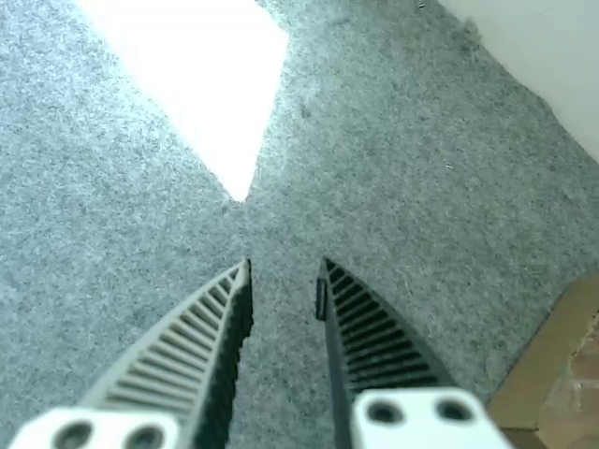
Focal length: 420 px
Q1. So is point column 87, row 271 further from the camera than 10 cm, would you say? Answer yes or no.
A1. Yes.

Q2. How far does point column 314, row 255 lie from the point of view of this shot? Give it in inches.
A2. Approximately 10.7 in.

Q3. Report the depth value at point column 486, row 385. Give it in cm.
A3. Approximately 27.6 cm.

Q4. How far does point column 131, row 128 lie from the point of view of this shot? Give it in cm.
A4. Approximately 26.9 cm.

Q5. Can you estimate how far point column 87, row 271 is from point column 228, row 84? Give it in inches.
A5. Approximately 6.2 in.

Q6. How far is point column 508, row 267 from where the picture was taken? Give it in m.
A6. Approximately 0.317 m.

